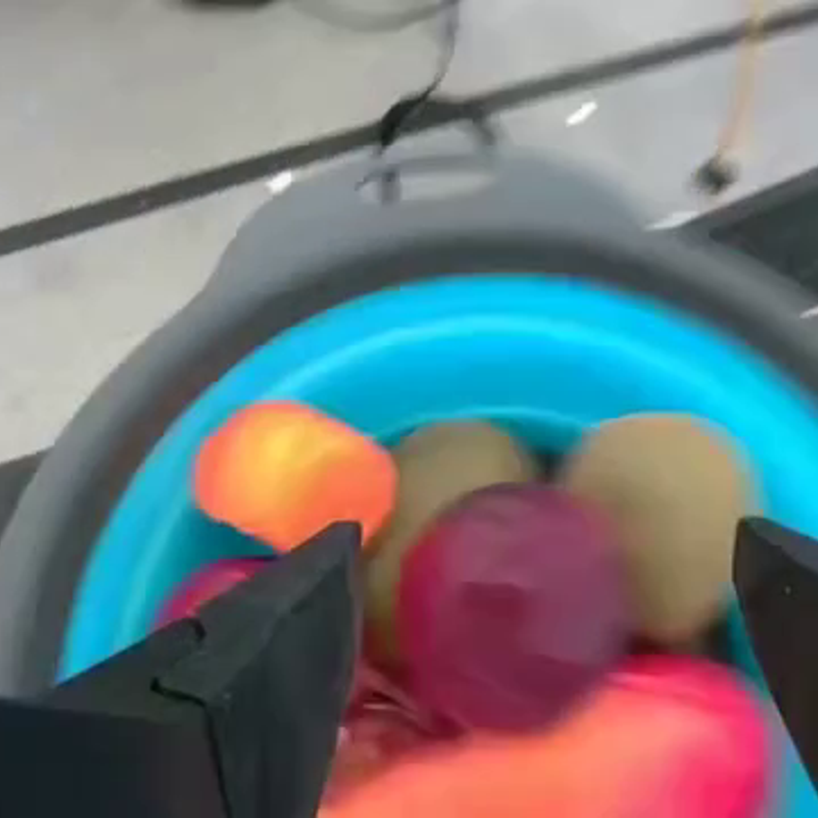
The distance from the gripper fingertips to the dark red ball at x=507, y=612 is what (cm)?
2.6 centimetres
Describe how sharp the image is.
Blurry, with soft edges.
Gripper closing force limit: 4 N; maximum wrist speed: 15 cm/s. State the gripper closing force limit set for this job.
The gripper closing force limit is 4 N.
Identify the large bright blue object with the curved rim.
It is a round plastic container, like a bowl or bucket.
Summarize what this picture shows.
A gripper's dark jaws reach over a blue container holding brown, orange, pink and purple-red items that look like fruit, set within a grey rim above a pale floor.
